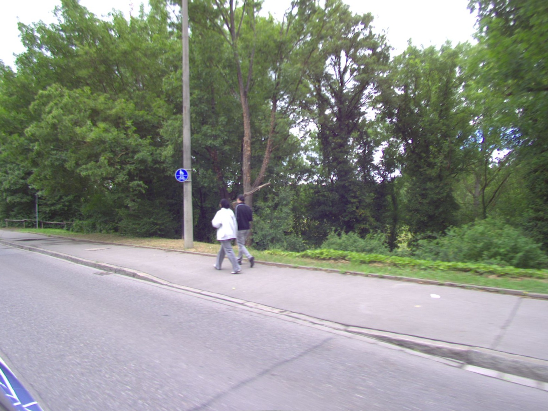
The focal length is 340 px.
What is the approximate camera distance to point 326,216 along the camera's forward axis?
2304cm

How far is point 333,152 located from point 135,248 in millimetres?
12325

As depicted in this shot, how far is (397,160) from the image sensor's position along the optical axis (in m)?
27.1

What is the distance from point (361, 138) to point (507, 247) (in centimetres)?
1624

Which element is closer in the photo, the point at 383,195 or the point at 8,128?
the point at 8,128

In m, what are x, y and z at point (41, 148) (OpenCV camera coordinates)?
(-9.39, -2.26, 13.80)

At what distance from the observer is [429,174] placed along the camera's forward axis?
20.2 m

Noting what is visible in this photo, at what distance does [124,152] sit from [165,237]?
14.0ft

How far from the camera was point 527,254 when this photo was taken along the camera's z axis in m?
8.74

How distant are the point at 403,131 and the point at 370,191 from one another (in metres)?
4.25

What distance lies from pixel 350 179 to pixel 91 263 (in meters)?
14.3

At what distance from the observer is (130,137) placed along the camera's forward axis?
1426cm

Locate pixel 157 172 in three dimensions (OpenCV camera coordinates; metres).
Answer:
(-5.38, -1.49, 15.74)

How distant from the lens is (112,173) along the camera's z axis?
14.1 meters

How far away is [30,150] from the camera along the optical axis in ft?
50.4

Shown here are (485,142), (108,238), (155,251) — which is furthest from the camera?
(485,142)

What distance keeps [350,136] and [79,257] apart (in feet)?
54.1

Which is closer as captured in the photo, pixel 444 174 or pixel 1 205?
pixel 444 174

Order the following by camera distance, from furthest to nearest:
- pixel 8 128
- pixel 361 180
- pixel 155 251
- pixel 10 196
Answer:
pixel 10 196 → pixel 361 180 → pixel 8 128 → pixel 155 251

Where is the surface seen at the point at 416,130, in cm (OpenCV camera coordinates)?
(1022, -524, 2445)

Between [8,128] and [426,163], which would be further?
[426,163]

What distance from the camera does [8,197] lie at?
29869 millimetres

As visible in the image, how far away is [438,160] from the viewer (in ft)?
63.6
